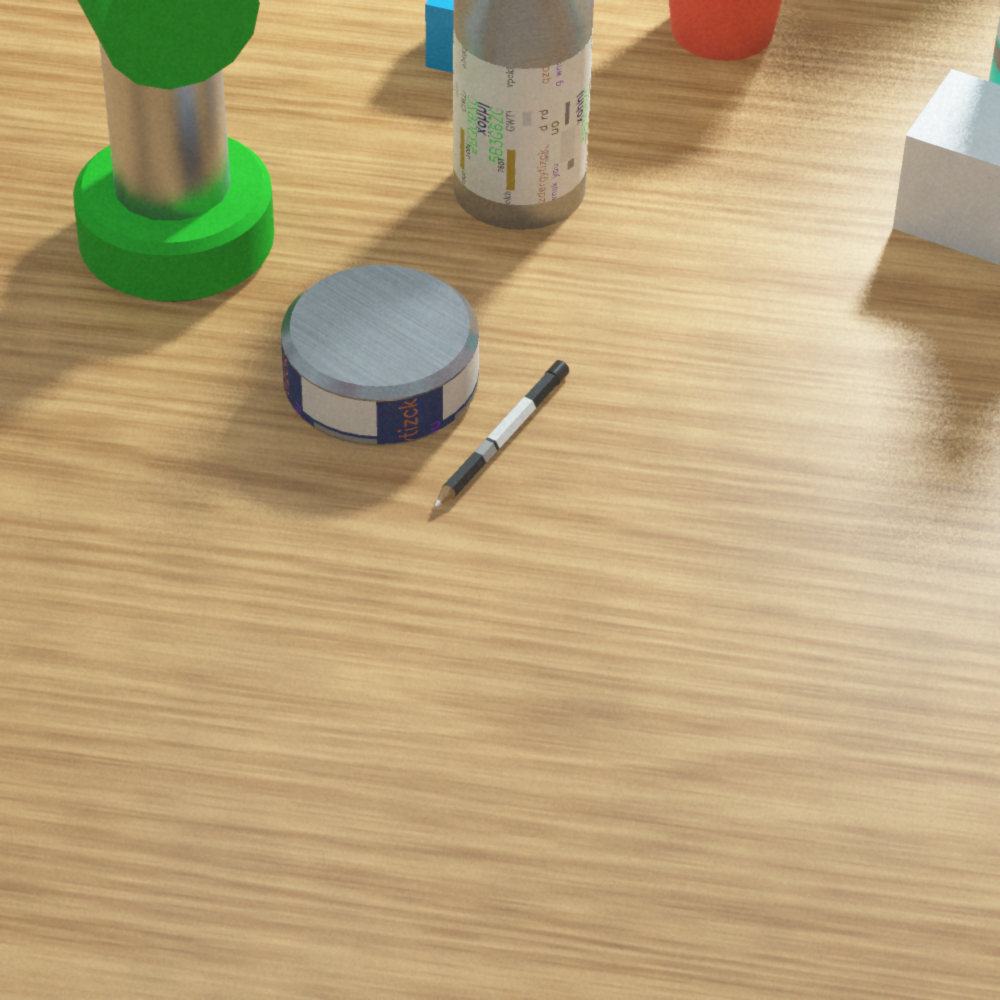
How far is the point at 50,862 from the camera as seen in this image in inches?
42.71

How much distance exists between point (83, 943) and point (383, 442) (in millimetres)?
275

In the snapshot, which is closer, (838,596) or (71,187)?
(838,596)

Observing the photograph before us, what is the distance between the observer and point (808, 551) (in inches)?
47.29

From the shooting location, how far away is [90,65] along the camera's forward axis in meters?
1.422

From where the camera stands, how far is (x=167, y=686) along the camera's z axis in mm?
1146

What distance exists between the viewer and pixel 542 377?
126.1cm

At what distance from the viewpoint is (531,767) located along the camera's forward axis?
112.0 centimetres

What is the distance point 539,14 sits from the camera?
1260 millimetres

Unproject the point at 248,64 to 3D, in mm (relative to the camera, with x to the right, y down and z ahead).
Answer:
(-123, -214, 1424)

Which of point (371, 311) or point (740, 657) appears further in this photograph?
point (371, 311)

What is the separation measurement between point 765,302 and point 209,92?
0.872 ft

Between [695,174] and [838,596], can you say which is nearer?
[838,596]

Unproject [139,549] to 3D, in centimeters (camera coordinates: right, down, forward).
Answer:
(-14.9, 2.0, 119.7)

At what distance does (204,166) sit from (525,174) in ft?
0.484

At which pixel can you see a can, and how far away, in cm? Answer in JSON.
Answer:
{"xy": [380, 355], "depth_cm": 122.9}

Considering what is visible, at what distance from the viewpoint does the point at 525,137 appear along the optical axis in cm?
130.1

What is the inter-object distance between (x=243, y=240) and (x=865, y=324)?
28.0 cm
